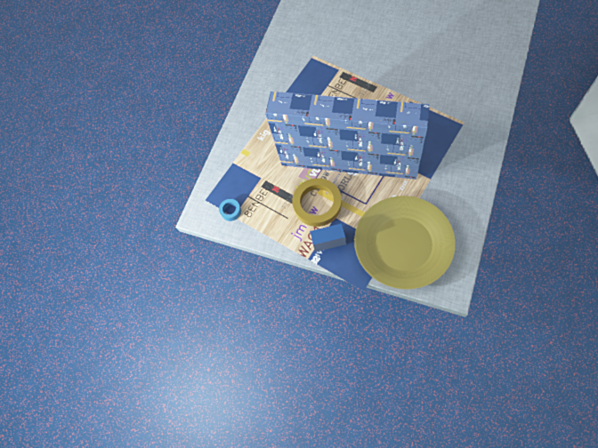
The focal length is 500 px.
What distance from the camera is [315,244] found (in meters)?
1.050

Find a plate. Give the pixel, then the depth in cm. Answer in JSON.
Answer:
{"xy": [404, 242], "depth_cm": 107.3}

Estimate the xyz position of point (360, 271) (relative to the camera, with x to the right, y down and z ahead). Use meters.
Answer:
(0.134, 0.103, 1.065)

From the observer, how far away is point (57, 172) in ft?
7.153

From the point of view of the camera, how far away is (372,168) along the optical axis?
1.118 m

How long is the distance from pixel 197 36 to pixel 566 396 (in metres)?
2.149

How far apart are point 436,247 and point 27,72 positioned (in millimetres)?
2235

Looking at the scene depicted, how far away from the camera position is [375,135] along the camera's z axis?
99.0 cm

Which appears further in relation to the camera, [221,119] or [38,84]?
[38,84]

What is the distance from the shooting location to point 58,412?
5.875ft

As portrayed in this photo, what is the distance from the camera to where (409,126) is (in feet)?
3.083

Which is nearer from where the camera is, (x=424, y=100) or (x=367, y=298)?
(x=424, y=100)

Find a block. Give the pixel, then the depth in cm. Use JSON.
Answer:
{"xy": [327, 237], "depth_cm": 105.2}

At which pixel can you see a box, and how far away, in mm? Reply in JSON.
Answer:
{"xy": [348, 133], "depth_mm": 1002}

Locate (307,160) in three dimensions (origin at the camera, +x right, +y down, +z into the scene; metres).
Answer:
(0.020, -0.146, 1.138)

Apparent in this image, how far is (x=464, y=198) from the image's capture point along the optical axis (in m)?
1.099

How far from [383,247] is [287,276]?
846 millimetres

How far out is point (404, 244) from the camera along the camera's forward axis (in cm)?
107.1

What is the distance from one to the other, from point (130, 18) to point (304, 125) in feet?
6.173

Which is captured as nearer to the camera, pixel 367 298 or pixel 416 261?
pixel 416 261
